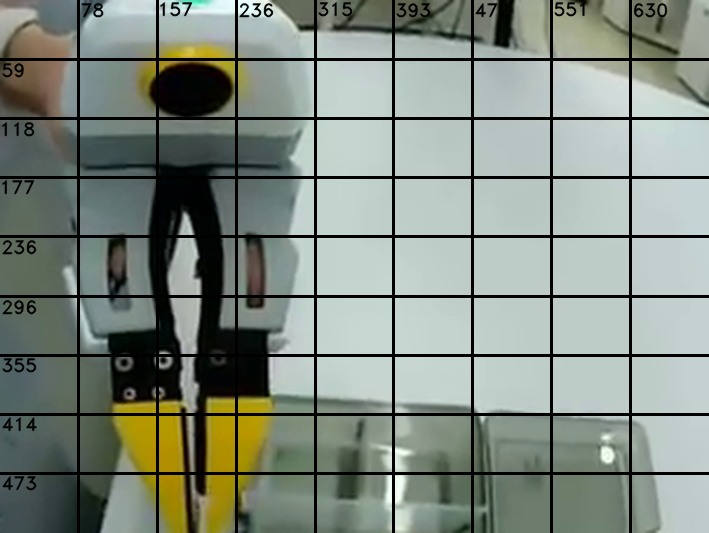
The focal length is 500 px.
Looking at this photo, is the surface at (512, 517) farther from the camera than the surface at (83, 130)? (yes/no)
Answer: Yes.
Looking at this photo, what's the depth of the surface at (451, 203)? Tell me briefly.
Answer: Looks like 42 centimetres.
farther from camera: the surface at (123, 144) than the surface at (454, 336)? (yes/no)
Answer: No.
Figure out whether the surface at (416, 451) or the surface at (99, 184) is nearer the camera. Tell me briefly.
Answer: The surface at (99, 184) is in front.
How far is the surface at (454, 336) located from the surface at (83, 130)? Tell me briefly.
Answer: About 26 centimetres.
